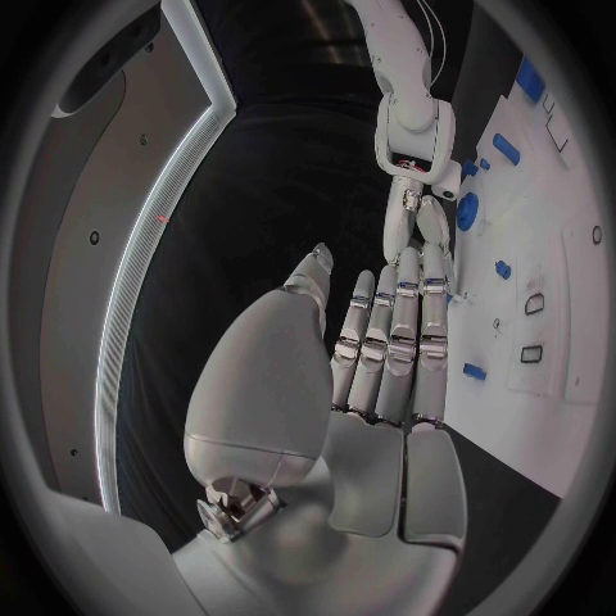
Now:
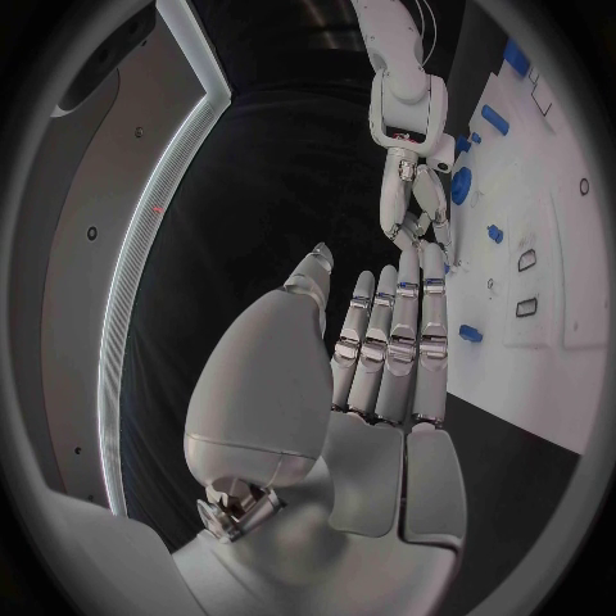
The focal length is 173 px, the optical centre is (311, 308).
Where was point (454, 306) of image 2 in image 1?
[458, 338]
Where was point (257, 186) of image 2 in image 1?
[260, 200]
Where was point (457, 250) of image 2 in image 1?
[461, 280]
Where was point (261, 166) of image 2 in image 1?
[264, 180]
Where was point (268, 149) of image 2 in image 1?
[272, 163]
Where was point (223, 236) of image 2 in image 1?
[225, 249]
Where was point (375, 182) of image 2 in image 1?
[378, 201]
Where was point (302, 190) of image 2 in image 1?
[305, 207]
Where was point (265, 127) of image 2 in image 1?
[269, 141]
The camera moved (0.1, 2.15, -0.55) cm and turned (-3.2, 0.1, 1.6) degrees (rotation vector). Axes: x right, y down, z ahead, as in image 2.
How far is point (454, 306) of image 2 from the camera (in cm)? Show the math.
Same point in image 1: (458, 338)
Lens distortion: too large to triangulate
Depth ≈ 21.7 cm
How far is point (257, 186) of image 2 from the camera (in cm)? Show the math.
Same point in image 1: (260, 200)
Lens distortion: too large to triangulate
Depth ≈ 77.0 cm
